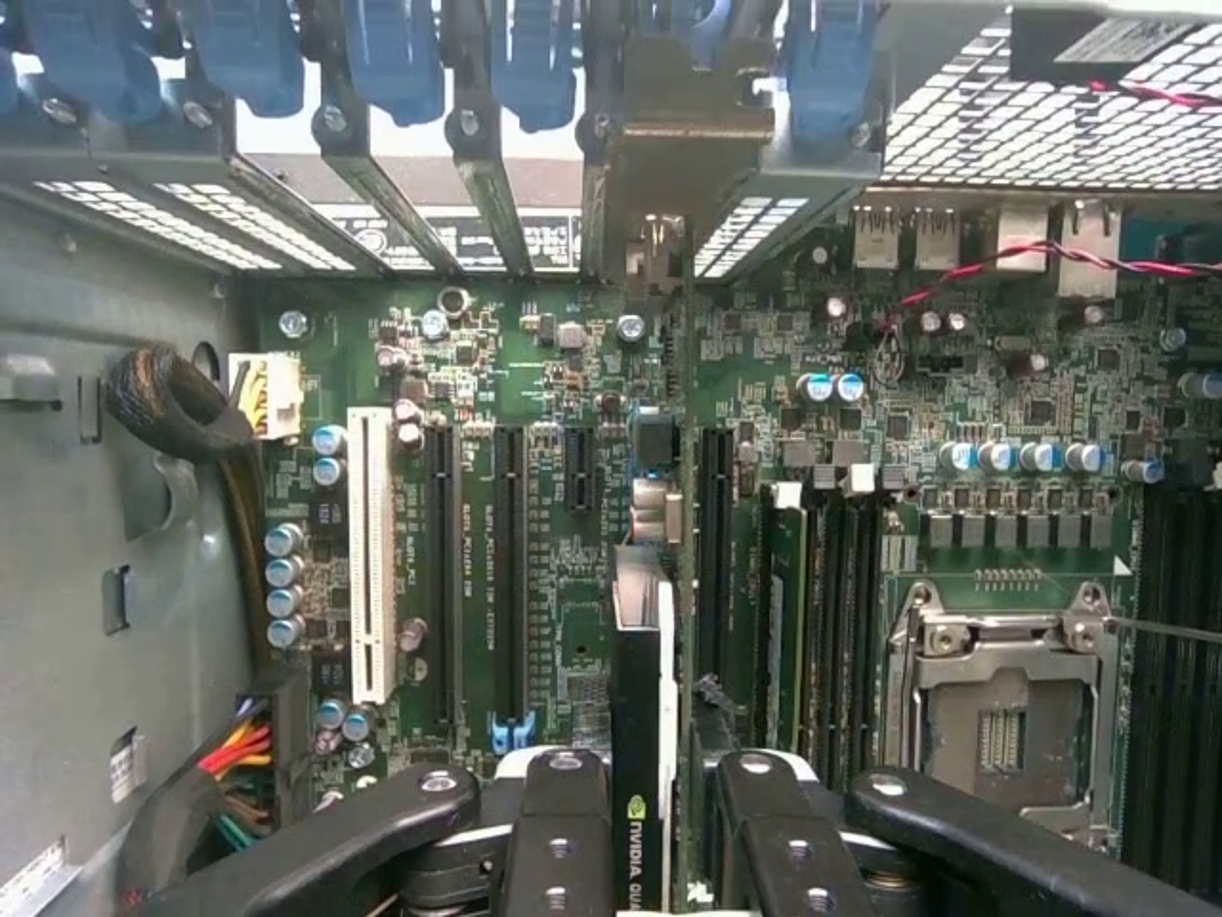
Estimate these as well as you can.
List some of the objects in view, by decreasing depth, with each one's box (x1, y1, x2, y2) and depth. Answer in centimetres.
green motherboard: [252, 227, 1222, 850], 23.5 cm
blue plastic latch: [512, 711, 537, 751], 22.2 cm
blue plastic latch: [491, 720, 510, 757], 22.1 cm
black cable bundle: [116, 701, 267, 917], 16.6 cm
black cable bundle: [105, 344, 269, 671], 16.1 cm
blue plastic latch: [491, 0, 575, 132], 10.4 cm
blue plastic latch: [783, 0, 878, 141], 10.1 cm
blue plastic latch: [344, 0, 445, 126], 10.0 cm
blue plastic latch: [21, 0, 160, 122], 10.0 cm
blue plastic latch: [189, 0, 304, 118], 10.0 cm

